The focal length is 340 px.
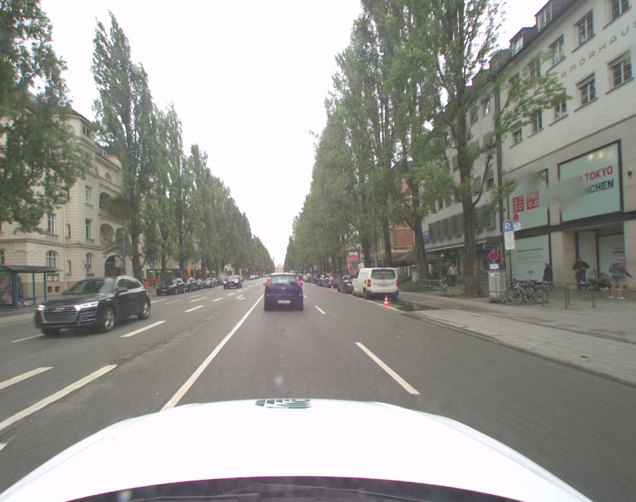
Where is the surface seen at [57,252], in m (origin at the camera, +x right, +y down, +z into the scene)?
(-27.61, 0.08, 32.76)

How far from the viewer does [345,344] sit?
7242 millimetres

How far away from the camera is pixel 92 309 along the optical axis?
8.88m

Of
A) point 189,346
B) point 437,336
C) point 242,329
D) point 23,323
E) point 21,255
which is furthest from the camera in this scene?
point 21,255

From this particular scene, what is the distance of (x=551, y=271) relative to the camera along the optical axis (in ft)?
74.2

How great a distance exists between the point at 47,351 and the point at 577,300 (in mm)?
18549

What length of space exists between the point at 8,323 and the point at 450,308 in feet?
56.2

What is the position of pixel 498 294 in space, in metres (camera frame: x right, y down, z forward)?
(8.10, 2.03, 16.57)

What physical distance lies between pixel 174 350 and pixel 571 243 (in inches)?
960

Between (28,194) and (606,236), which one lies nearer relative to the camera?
(28,194)

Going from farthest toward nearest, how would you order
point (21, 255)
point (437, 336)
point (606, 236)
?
1. point (21, 255)
2. point (606, 236)
3. point (437, 336)

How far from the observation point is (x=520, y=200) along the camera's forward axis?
2640 centimetres

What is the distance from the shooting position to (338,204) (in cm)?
4373

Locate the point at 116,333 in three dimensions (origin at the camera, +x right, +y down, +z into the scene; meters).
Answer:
(-5.69, 2.29, 8.80)

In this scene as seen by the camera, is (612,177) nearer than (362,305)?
No

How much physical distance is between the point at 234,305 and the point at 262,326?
23.4ft

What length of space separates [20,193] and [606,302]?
28.0 m

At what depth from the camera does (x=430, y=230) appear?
40.4 m

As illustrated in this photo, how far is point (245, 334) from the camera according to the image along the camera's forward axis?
842cm

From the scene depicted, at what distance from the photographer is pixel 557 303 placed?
14.3 m

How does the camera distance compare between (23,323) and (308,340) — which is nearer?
(308,340)

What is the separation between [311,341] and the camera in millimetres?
7562

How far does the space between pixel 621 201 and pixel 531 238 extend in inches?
248
